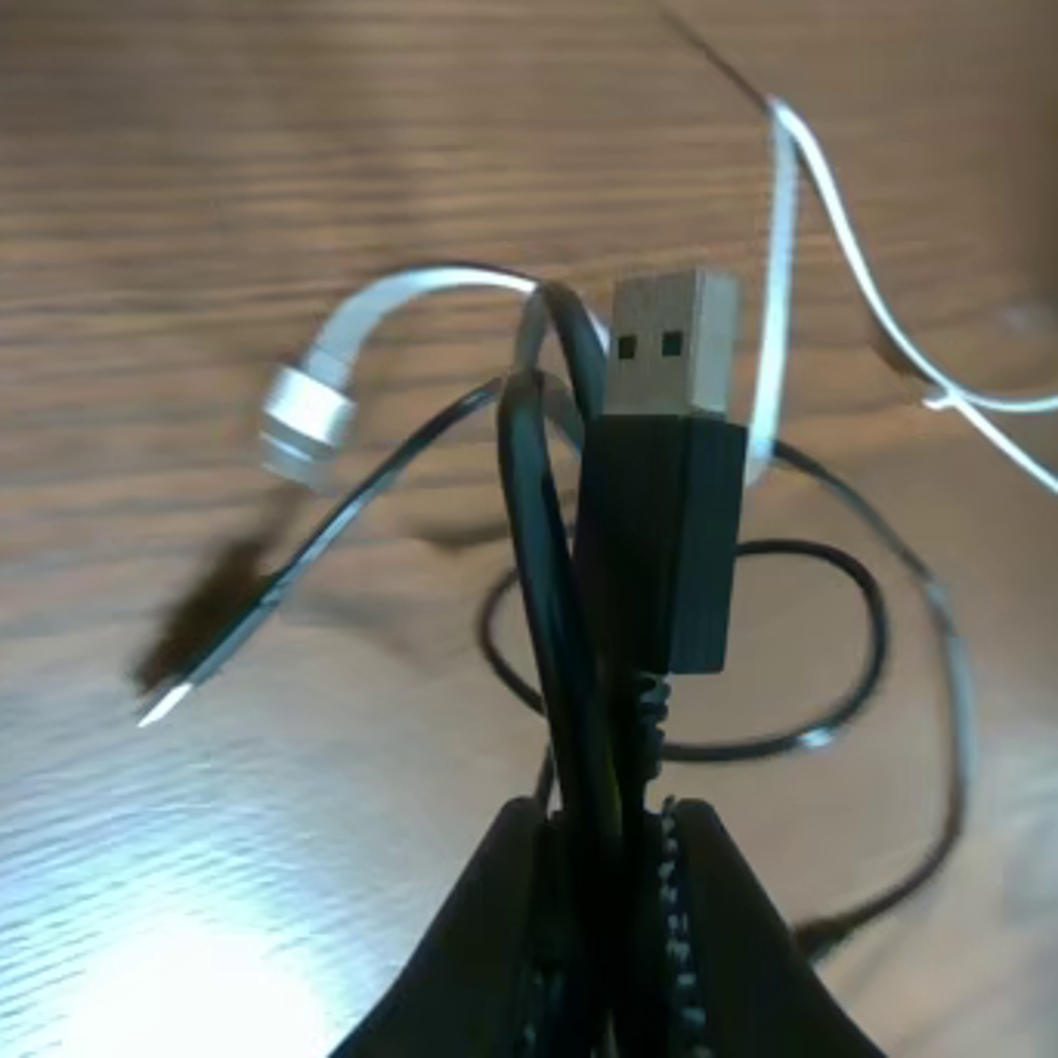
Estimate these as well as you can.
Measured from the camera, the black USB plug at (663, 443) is 9 cm away.
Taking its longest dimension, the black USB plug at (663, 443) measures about 4 cm.
